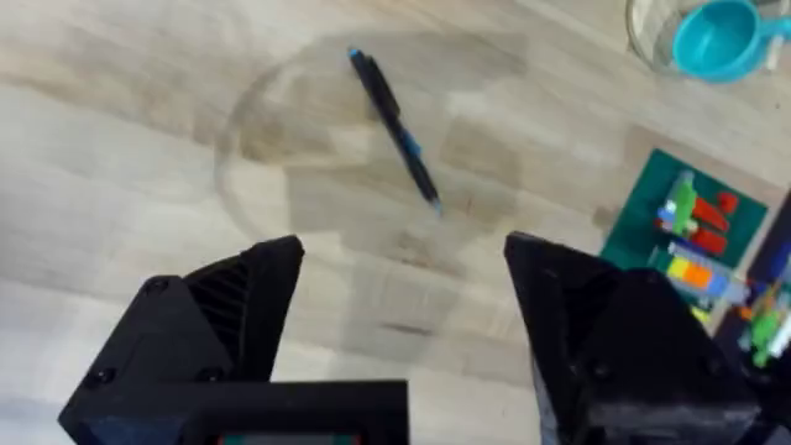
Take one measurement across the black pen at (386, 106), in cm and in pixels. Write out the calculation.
Actual size ~ 14.5 cm
Edge pixels: (356, 49), (442, 211)
Size in the image = sqrt((442 - 356)**2 + (211 - 49)**2) = 183 px
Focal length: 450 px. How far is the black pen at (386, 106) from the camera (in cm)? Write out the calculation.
Distance = focal length * actual size / size in the image = 450 * 14.5 / 183 = 35.7 cm
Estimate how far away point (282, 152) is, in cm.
34.3
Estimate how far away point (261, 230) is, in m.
0.35
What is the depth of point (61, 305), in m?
0.34
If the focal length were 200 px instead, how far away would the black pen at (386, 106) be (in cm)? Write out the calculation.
Distance = focal length * actual size / size in the image = 200 * 14.5 / 183 = 15.8 cm
